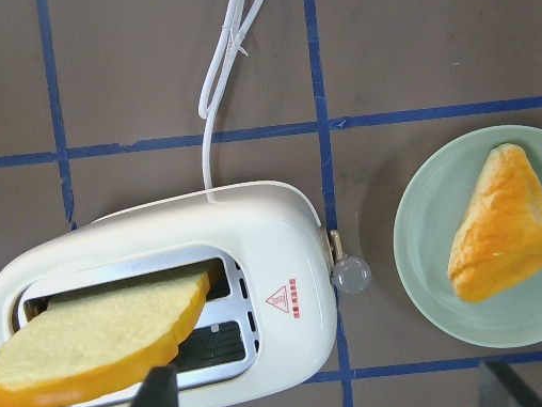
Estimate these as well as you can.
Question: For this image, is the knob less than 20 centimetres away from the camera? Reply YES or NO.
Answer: NO.

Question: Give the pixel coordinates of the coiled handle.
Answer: Not in the image.

